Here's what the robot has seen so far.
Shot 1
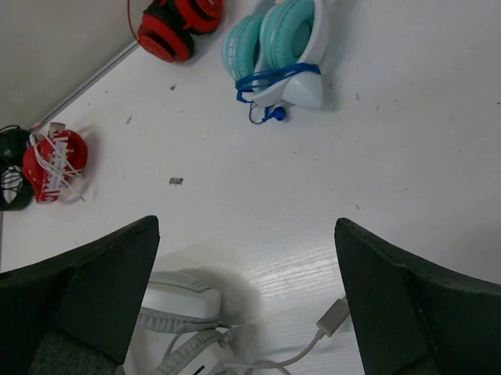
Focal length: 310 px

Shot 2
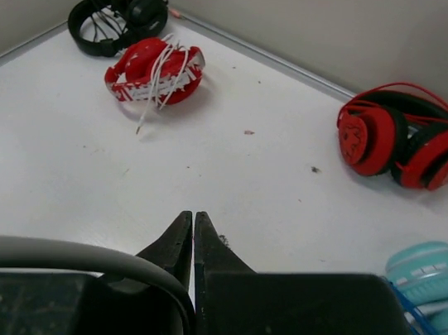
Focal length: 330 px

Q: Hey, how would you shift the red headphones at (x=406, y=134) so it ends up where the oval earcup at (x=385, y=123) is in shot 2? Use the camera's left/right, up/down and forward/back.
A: 0.023 m left, 0.013 m up, 0.003 m forward
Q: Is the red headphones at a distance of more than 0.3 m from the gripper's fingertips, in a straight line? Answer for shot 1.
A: yes
